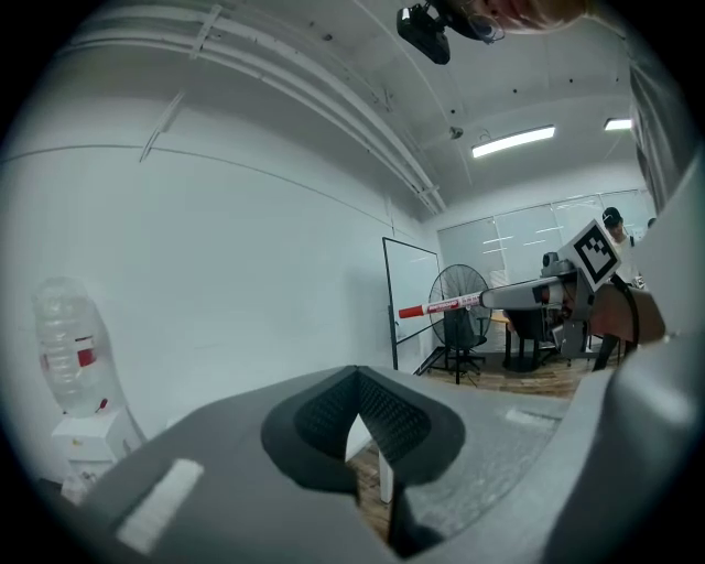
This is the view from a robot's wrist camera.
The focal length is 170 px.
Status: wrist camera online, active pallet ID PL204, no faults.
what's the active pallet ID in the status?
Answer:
PL204
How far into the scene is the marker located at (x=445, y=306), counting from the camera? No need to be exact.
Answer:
~0.2 meters
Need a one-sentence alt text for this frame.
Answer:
Fisheye view from a gripper in a white-walled office, with a red and white marker, a large fan and a water dispenser in view.
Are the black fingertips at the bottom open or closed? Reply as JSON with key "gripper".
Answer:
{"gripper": "closed"}
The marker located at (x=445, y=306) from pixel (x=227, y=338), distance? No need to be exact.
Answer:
~0.9 meters
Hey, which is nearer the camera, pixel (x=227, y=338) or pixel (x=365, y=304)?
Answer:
Pixel (x=227, y=338)
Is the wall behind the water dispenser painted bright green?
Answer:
No, it's white.
